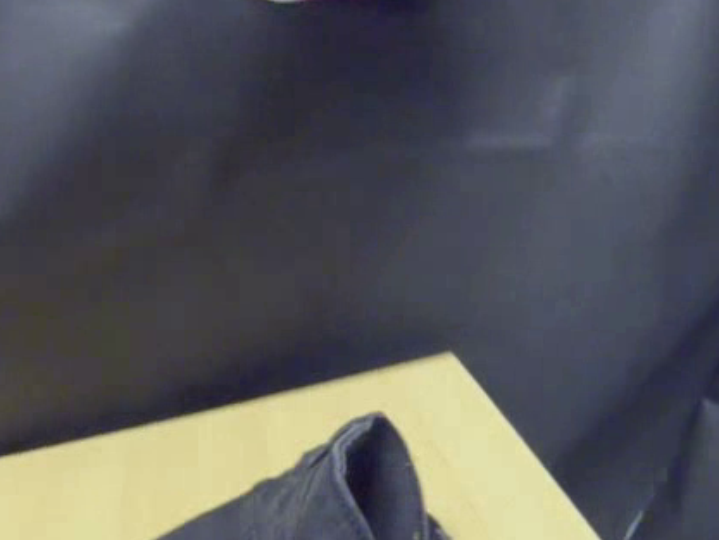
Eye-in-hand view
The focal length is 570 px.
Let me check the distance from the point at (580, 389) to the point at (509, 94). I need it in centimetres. 35.8 cm.
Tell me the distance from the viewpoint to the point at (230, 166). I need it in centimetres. 42.2 cm.
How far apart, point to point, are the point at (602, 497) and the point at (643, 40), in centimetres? 68.2 cm.
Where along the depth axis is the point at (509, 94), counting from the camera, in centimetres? 45.7 cm.
